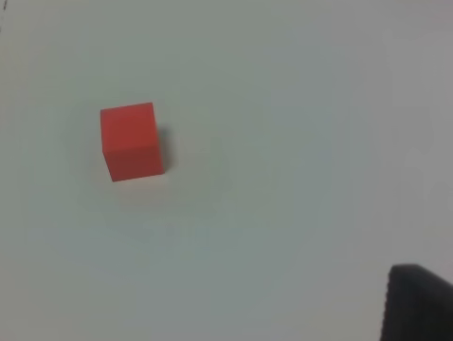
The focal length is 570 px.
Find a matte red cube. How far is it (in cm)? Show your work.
Position in the image: (132, 141)
Endpoints: (125, 106), (136, 177)
Size in the image = √((136 - 125)² + (177 - 106)²) = 72 px
True size ≈ 5.3 cm
Depth = focal length × true size / size in the image = 570 × 5.3 / 72 = 42.0 cm
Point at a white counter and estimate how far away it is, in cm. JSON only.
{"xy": [301, 66], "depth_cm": 46.8}
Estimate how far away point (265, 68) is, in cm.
47.2
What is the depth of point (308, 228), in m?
0.378
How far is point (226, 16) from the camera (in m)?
0.517
